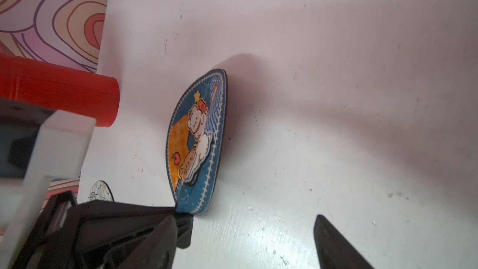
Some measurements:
1. Left or right of the claw is the red cup near x=34, y=82?
left
2. Please tell me the depth of the red cup near x=34, y=82 as seen from the camera. Measure in mm.
297
3. how far forward along the tool axis is the blue bear coaster near x=183, y=136 relative to the finger tips
Measure in mm.
116
4. The blue bear coaster near x=183, y=136, relative to the gripper: left side or right side?
left
